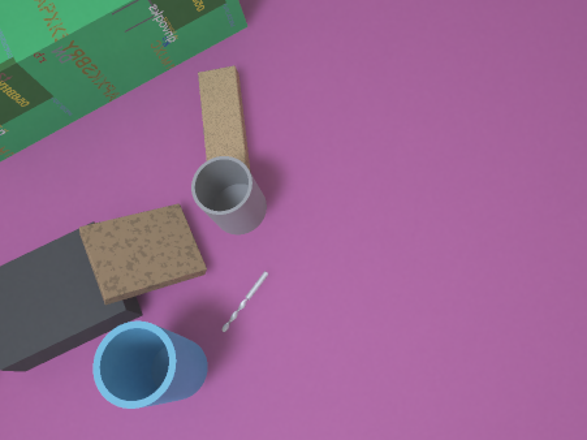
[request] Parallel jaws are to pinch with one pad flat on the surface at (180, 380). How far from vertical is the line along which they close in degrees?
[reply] 88 deg
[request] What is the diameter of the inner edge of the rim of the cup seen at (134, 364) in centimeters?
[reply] 4.5 cm
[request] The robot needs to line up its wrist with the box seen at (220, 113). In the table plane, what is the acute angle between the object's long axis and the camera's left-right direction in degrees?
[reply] 83 deg
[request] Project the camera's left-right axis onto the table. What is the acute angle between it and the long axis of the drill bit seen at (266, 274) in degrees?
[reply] 53 deg
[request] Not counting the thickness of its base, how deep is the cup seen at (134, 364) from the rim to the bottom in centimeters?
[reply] 7.2 cm
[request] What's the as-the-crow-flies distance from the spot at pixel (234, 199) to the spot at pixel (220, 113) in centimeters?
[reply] 7.3 cm
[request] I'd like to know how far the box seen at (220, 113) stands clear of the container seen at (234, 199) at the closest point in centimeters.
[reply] 0.5 cm
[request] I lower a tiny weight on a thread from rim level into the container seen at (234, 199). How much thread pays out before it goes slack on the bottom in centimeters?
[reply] 4.9 cm
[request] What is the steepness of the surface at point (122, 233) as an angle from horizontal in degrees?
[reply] 28 deg
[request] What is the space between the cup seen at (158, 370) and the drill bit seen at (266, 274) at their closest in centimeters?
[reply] 2.1 cm
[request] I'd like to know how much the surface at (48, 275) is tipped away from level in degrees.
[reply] 0 deg
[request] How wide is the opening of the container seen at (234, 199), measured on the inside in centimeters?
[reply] 4.0 cm
